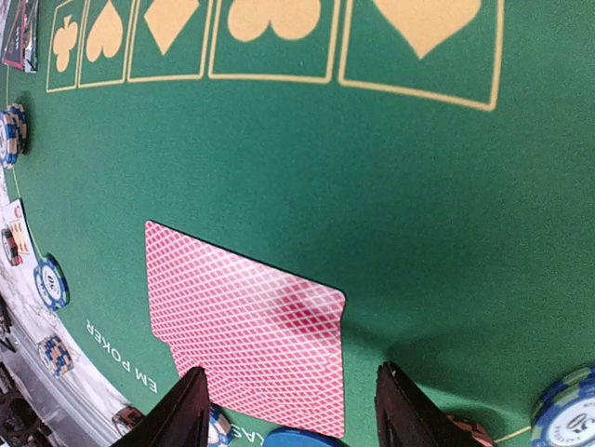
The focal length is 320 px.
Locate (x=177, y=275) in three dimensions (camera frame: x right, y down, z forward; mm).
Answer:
(-47, 23, 127)

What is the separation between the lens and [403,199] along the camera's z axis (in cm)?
8.3

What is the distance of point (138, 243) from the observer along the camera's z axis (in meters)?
0.13

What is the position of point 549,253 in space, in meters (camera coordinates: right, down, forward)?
(0.071, 0.009, 0.068)

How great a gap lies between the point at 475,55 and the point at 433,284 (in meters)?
0.06

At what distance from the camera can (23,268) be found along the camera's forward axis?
238 mm

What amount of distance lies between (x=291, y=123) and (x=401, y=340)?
0.245 ft

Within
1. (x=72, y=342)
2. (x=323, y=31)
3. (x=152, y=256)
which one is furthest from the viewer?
(x=72, y=342)

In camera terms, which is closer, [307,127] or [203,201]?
[307,127]

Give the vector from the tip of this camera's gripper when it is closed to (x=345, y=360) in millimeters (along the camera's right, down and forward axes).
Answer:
(18, -3, 10)

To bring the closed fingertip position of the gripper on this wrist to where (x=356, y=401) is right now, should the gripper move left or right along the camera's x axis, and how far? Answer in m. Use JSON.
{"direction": "right", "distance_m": 0.024}

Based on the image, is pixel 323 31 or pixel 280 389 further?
pixel 280 389

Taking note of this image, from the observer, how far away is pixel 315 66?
0.08m

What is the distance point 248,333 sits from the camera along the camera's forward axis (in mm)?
119

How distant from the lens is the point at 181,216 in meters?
0.12

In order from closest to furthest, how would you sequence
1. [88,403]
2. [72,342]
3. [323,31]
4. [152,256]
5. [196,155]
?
1. [323,31]
2. [196,155]
3. [152,256]
4. [72,342]
5. [88,403]

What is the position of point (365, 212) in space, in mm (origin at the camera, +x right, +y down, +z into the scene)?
(21, -2, 88)

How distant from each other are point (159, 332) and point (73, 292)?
0.09m

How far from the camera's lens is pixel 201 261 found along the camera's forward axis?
119 millimetres

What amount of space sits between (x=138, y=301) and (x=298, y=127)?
0.387 feet

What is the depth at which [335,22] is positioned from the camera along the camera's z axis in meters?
0.08

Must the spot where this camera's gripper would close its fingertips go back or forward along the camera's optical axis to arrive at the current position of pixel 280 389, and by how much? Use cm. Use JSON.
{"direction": "forward", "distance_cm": 2.7}

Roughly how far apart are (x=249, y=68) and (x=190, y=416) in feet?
0.35

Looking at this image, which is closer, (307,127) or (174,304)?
(307,127)

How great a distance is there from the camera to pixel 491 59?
0.06 metres

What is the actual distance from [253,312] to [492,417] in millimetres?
98

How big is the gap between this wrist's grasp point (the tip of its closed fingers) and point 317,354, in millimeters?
17
